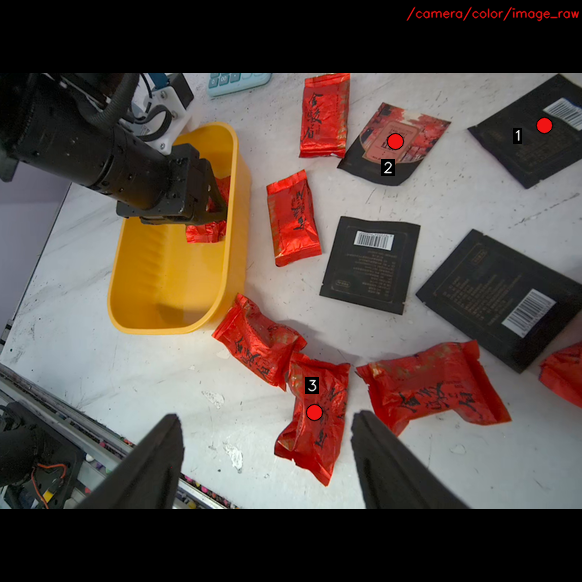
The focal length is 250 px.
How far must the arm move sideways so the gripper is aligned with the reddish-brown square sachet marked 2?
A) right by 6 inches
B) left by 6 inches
A) right by 6 inches
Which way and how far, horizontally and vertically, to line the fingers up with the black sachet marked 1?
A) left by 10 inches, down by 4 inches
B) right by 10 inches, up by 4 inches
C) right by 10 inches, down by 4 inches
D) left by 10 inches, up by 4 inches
B) right by 10 inches, up by 4 inches
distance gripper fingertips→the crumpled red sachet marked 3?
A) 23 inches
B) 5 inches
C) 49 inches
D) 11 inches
B) 5 inches
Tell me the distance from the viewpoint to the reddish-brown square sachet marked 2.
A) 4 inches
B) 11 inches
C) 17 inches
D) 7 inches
B) 11 inches
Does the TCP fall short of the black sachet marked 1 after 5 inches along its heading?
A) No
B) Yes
B) Yes
